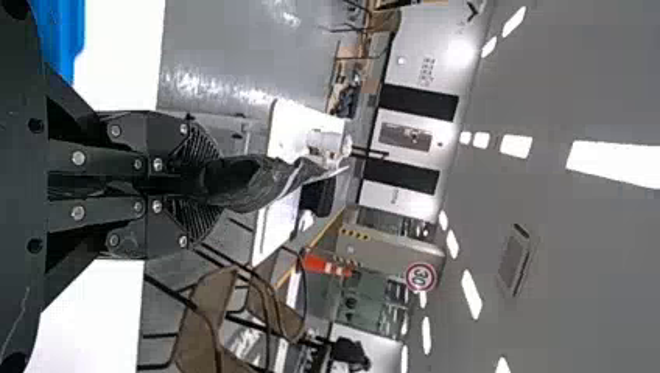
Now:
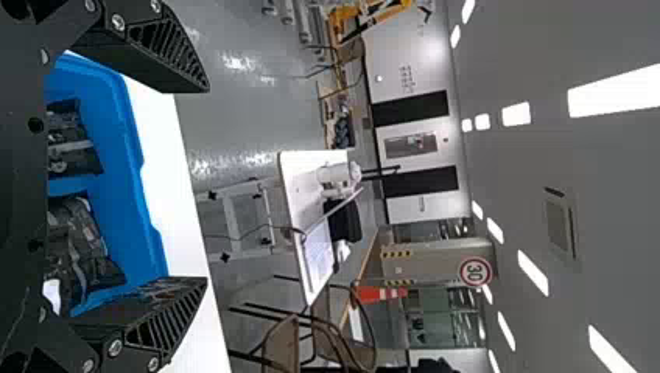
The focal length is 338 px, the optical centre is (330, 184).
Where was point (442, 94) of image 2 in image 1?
[454, 99]
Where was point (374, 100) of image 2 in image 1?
[388, 80]
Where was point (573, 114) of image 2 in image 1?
[568, 165]
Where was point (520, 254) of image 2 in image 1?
[466, 273]
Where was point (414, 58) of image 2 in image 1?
[442, 53]
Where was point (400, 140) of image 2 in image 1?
[398, 129]
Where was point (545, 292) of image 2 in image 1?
[474, 315]
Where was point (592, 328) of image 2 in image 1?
[503, 360]
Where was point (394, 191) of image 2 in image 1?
[373, 176]
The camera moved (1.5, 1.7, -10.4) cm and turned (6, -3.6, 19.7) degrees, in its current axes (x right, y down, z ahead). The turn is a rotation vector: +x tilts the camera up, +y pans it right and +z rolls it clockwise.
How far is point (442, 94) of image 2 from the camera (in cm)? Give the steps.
Match in image 1: (454, 99)
Lens distortion: small
With the camera's turn undone = (454, 99) rotated by (-6, 3.6, -19.7) degrees = (444, 94)
Shift in x = 444 - 442 = 2 px, too small to triangulate
Depth by eye ≈ 779.2 cm
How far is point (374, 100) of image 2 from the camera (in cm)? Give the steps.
Match in image 1: (388, 80)
Lens distortion: small
With the camera's turn undone = (388, 80) rotated by (-6, 3.6, -19.7) degrees = (376, 100)
Shift in x = 376 - 374 = 2 px, too small to triangulate
Depth by eye ≈ 791.6 cm
